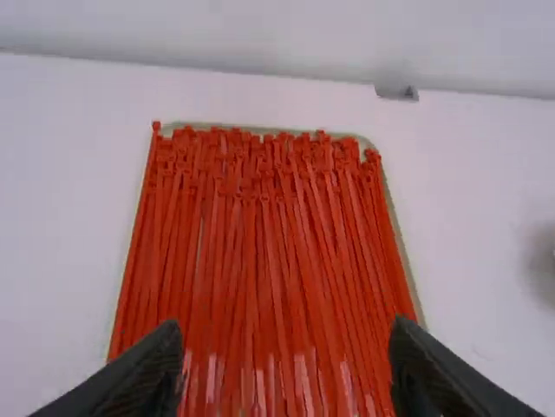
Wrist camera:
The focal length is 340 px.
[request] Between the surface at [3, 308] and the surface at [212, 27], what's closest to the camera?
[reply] the surface at [3, 308]
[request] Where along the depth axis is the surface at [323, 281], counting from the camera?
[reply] approximately 30.5 centimeters
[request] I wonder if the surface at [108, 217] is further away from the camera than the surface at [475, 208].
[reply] nope
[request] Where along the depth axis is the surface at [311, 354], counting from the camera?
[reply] approximately 26.9 centimeters
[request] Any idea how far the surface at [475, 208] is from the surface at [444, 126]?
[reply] approximately 14.1 centimeters
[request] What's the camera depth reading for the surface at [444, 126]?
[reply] approximately 47.5 centimeters
